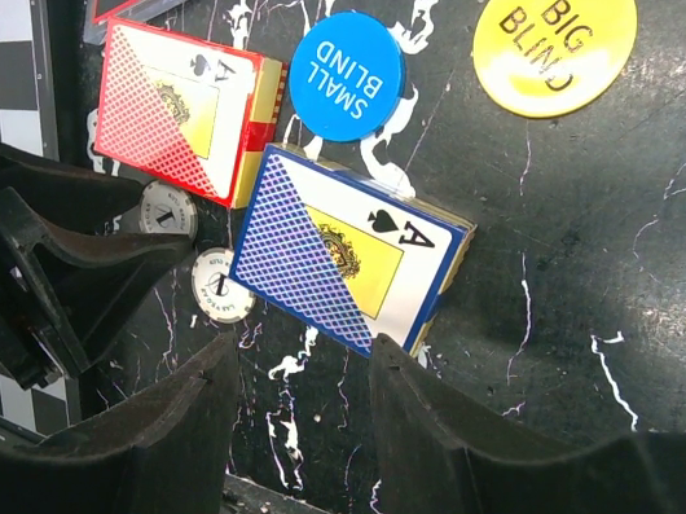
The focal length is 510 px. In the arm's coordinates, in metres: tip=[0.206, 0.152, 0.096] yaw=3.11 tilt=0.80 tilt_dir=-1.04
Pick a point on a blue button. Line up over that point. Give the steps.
Blue button: pixel (348, 61)
Where the gripper would land: (380, 300)
Error right in the image ≈ -0.021 m
Error up in the image ≈ 0.094 m
Image right, in the arm's axes = (cos(yaw), sin(yaw)) = (cos(3.11), sin(3.11)) = (-1.000, 0.032)
Image up, in the arm's axes = (-sin(yaw), cos(yaw)) = (-0.032, -1.000)
Move = error right × image right + error up × image up = -0.021 × (-1.000, 0.032) + 0.094 × (-0.032, -1.000) = (0.018, -0.095) m
New position = tip + move = (0.206, 0.152) + (0.018, -0.095) = (0.224, 0.057) m
Length of the move = √(0.018² + (-0.095)²) = 0.097 m
Lined up to begin with (within 0.02 m)? 0.097 ≥ 0.02, so no
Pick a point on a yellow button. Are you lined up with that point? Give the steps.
Yellow button: pixel (558, 27)
Where the gripper would land: (380, 300)
Error right in the image ≈ 0.055 m
Error up in the image ≈ 0.098 m
Image right, in the arm's axes = (cos(yaw), sin(yaw)) = (cos(3.11), sin(3.11)) = (-1.000, 0.032)
Image up, in the arm's axes = (-sin(yaw), cos(yaw)) = (-0.032, -1.000)
Move = error right × image right + error up × image up = 0.055 × (-1.000, 0.032) + 0.098 × (-0.032, -1.000) = (-0.058, -0.096) m
New position = tip + move = (0.206, 0.152) + (-0.058, -0.096) = (0.148, 0.056) m
Length of the move = √((-0.058)² + (-0.096)²) = 0.112 m
Lined up (within 0.02 m)? 0.112 ≥ 0.02, so no
